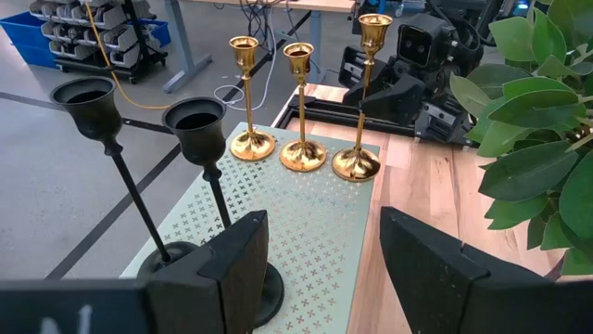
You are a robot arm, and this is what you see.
Left/right direction to push the black candlestick near (83,96) to the gold candlestick near (355,162): right.
Pushing the black candlestick near (83,96) to the gold candlestick near (355,162) moves it, in depth from the camera, farther
The dark stem near (118,159) lies, in relation to the gold candlestick near (355,162), on the left side of it in the image.
Camera depth of the dark stem near (118,159) relative to the gold candlestick near (355,162): closer.
Considering only the image's vertical axis, the way the black candlestick near (83,96) lies from the gold candlestick near (355,162) is up.
